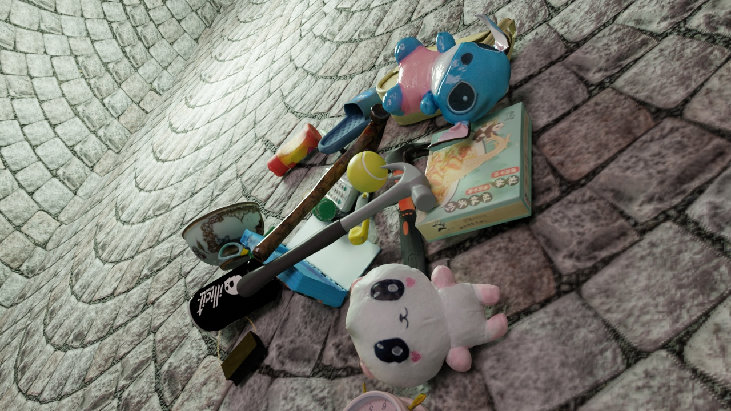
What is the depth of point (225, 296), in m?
0.863
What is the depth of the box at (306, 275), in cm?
85.6
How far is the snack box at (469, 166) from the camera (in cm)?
71.1
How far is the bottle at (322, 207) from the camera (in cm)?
95.1
